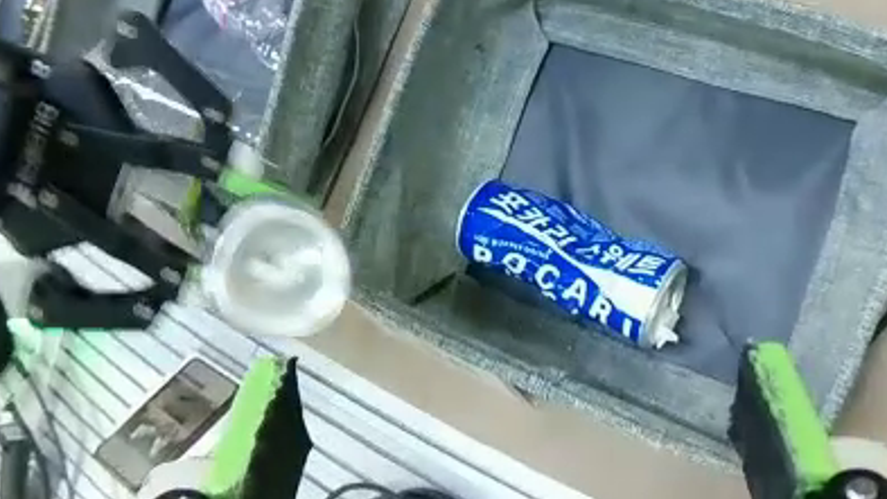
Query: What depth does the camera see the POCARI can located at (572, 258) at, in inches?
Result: About 17.3 in.
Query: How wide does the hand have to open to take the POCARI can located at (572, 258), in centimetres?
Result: That'd be about 5.1 cm.
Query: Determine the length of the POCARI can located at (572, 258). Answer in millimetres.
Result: Looks like 136 mm.
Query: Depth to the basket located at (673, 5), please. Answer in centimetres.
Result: Close to 43.4 cm.
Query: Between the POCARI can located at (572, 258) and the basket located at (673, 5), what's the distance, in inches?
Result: Just about 5.8 in.
